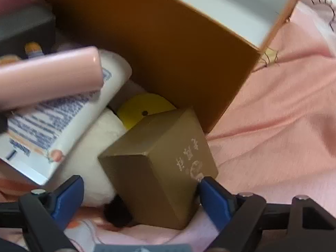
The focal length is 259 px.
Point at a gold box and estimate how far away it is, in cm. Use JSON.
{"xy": [164, 163], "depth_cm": 14.9}
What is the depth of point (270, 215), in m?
0.078
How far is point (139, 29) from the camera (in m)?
0.191
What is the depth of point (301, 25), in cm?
28.7
